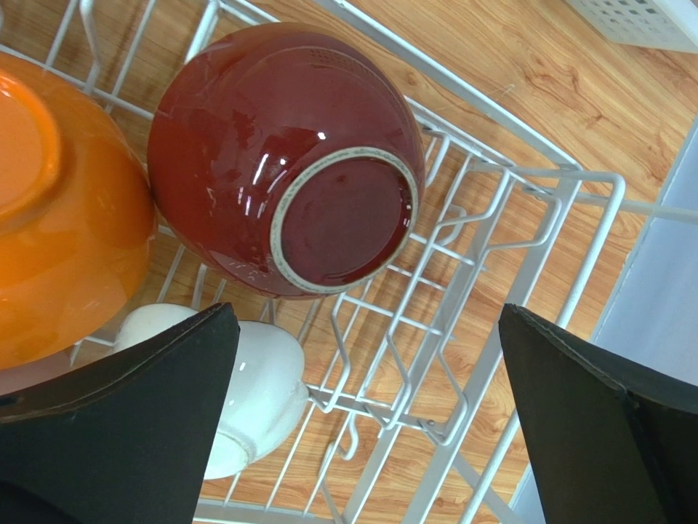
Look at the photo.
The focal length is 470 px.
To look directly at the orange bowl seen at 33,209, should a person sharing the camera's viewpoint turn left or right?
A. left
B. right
A. left
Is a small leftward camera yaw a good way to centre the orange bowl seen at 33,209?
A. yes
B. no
A. yes
